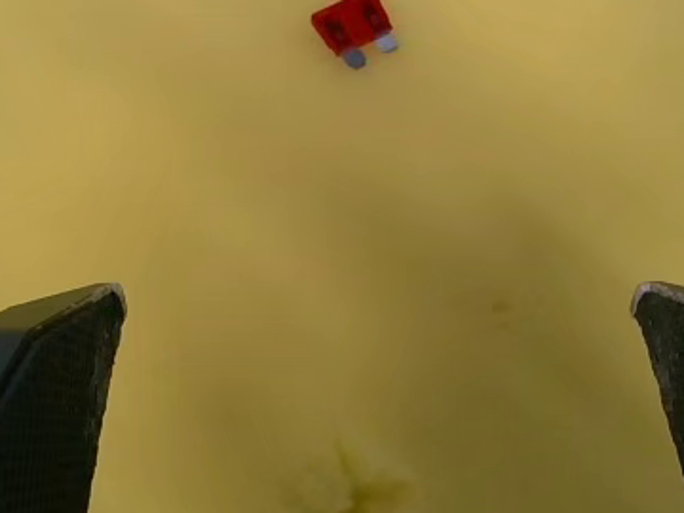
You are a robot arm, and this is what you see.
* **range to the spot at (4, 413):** 6.5 cm
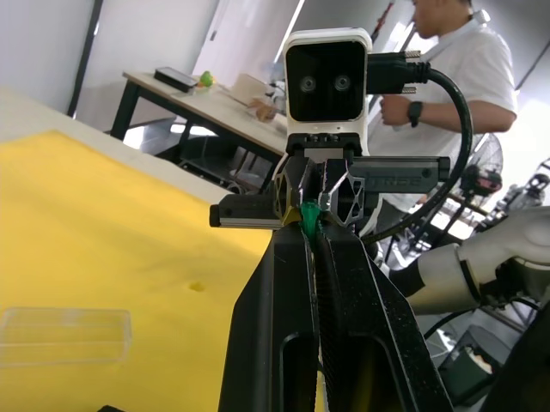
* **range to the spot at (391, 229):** 18.5 cm
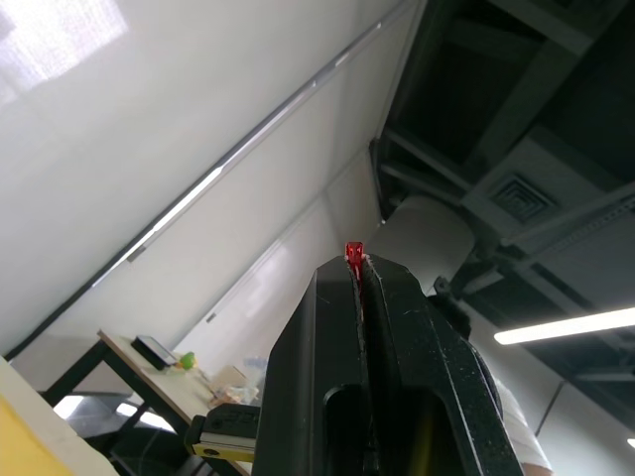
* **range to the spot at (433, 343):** 6.4 cm
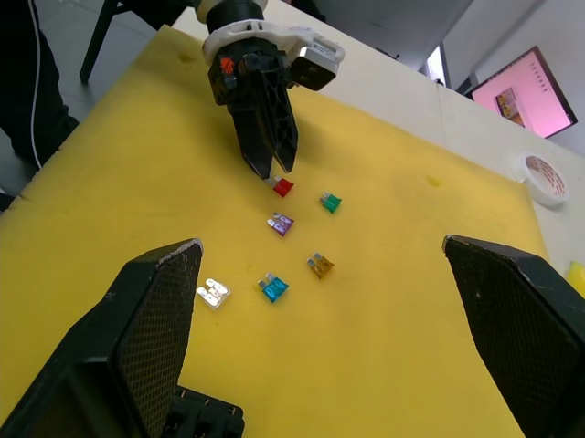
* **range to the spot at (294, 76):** 33.8 cm
